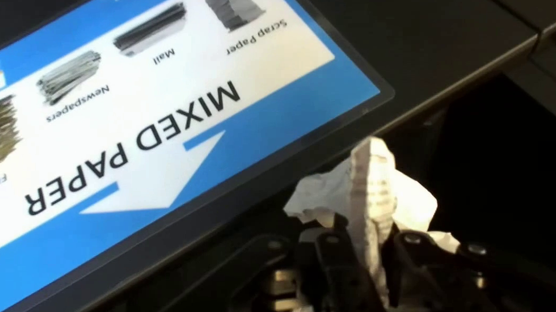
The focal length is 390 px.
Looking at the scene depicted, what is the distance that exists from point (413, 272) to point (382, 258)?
0.081 ft

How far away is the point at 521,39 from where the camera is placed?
0.230 metres

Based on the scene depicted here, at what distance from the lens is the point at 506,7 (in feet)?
0.799

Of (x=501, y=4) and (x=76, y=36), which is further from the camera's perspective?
(x=76, y=36)

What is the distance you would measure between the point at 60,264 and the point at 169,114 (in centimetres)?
10.7

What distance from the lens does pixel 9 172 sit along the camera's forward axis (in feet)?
0.837

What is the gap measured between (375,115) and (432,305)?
13.9cm

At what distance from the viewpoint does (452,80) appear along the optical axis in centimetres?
22.6

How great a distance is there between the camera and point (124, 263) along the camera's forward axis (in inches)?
8.24

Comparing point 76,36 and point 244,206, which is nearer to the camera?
point 244,206

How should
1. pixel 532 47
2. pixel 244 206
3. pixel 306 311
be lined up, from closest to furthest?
pixel 306 311
pixel 244 206
pixel 532 47

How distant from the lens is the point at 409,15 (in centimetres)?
25.5

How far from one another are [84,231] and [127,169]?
0.043 meters

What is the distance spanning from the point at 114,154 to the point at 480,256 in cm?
21.0

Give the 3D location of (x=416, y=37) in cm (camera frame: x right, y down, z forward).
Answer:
(8.7, -7.5, 24.5)

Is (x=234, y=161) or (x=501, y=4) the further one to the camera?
(x=501, y=4)

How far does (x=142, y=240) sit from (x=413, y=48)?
0.647 feet

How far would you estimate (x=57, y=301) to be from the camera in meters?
0.206

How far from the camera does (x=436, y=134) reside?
1.061ft

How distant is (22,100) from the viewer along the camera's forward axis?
0.286 m

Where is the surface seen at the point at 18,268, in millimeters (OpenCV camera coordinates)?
(-146, 64, 219)

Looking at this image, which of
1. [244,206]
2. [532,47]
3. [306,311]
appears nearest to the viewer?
[306,311]

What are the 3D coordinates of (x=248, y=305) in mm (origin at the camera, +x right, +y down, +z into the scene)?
(-8, 41, 106)
